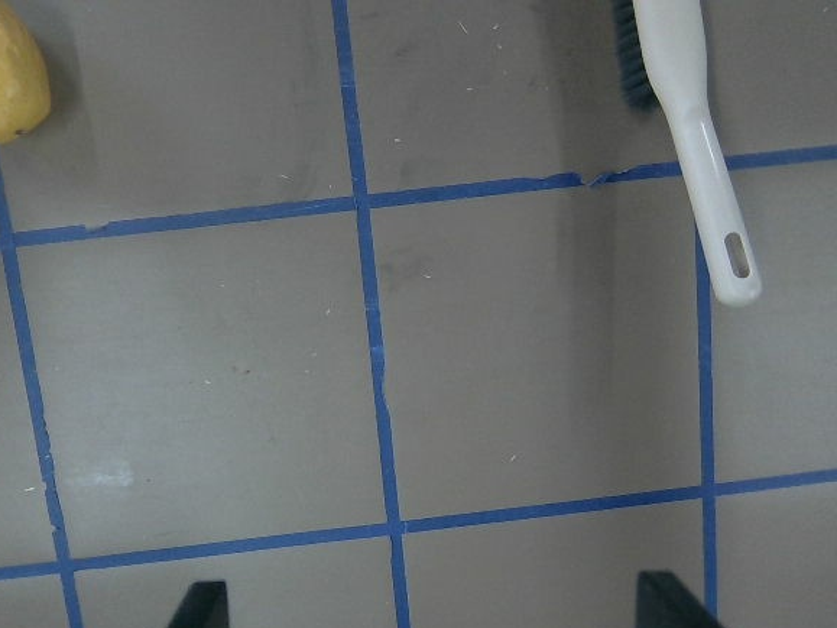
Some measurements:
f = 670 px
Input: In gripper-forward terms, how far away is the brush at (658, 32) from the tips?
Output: Around 27.0 centimetres forward.
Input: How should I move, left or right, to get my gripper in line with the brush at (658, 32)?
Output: Hmm, right.
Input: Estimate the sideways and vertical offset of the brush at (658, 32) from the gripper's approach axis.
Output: Move 15.6 centimetres right and 22.3 centimetres up.
